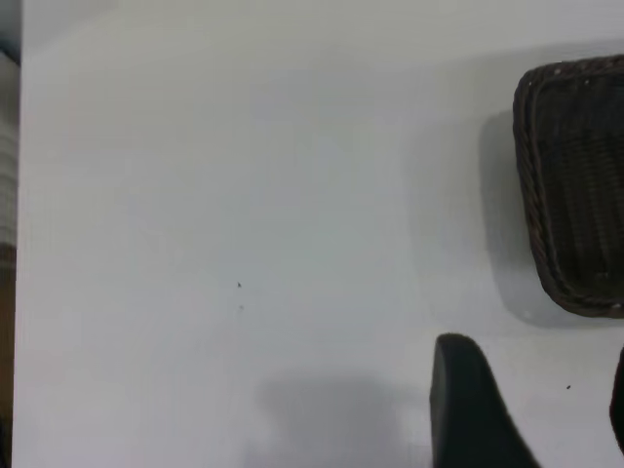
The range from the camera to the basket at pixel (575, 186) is 53.2 centimetres.
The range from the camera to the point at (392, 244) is 54.6 centimetres.
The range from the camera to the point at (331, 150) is 57.0 centimetres.
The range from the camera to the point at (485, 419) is 9.2 centimetres.
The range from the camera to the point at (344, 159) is 56.8 centimetres.
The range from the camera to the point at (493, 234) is 54.1 centimetres.
